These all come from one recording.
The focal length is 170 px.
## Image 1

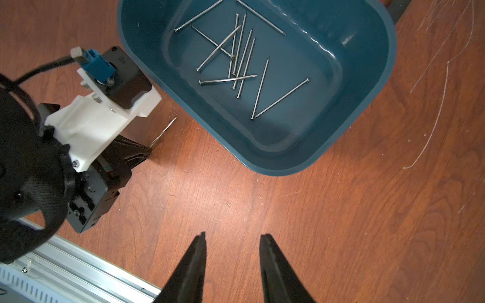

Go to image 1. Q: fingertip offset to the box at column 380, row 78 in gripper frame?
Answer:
The fingertips need to go 0.111 metres to the right, 0.075 metres up and 0.081 metres forward.
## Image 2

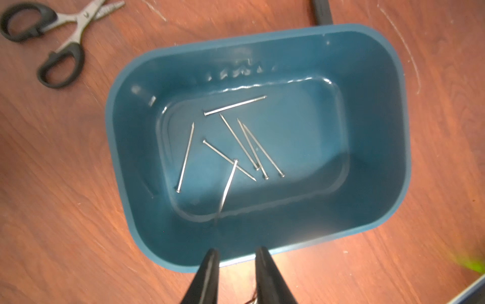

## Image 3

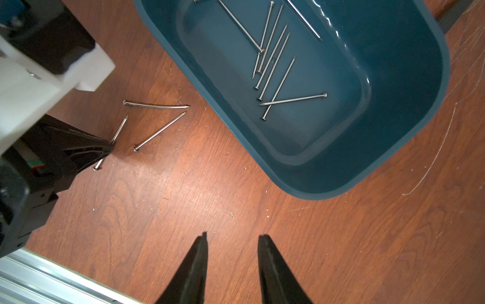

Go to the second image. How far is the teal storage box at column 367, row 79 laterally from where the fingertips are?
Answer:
Roughly 0.126 metres to the right for the teal storage box at column 367, row 79.
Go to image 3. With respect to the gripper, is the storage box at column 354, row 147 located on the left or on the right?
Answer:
Should be right.
